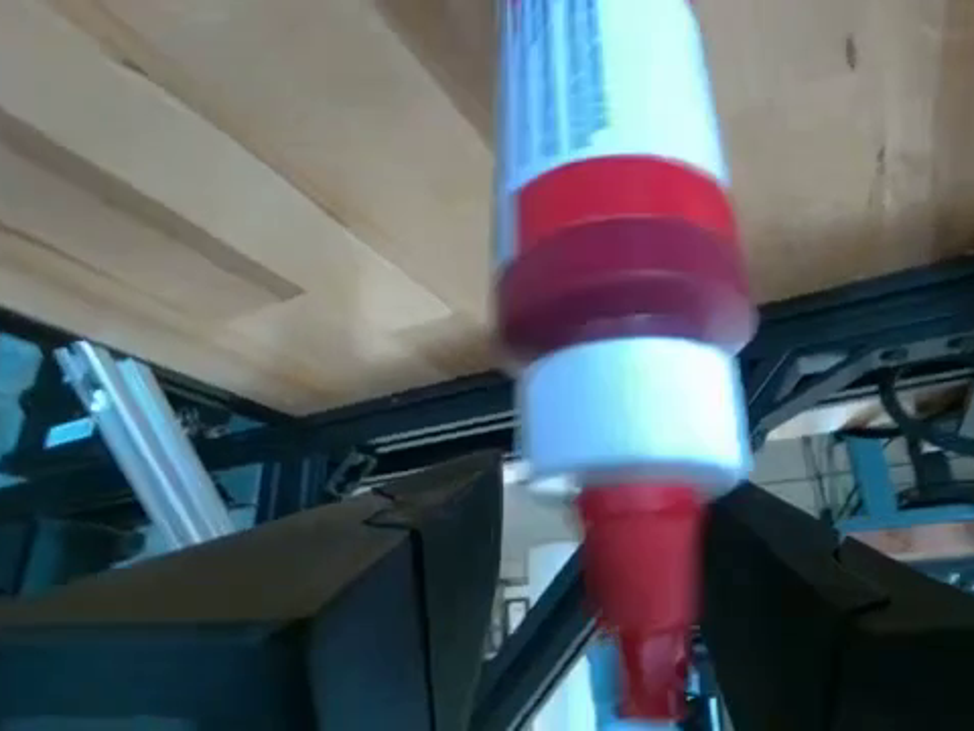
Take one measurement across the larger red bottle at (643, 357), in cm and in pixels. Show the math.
Actual size ≈ 2.8 cm
Endpoints: (517, 361), (734, 355)
Size in pixels = √((734 - 517)² + (361 - 355)²) = 217 px
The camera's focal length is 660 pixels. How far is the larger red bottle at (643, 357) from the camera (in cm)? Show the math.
Distance from the camera = focal length · actual size / size in pixels = 660 · 2.8 / 217 = 8.5 cm
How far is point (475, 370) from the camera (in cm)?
29.0
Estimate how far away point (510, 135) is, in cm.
9.4
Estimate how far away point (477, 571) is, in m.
0.08
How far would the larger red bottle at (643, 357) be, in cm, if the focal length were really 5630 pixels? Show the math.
Distance from the camera = focal length · actual size / size in pixels = 5630 · 2.8 / 217 = 72.6 cm
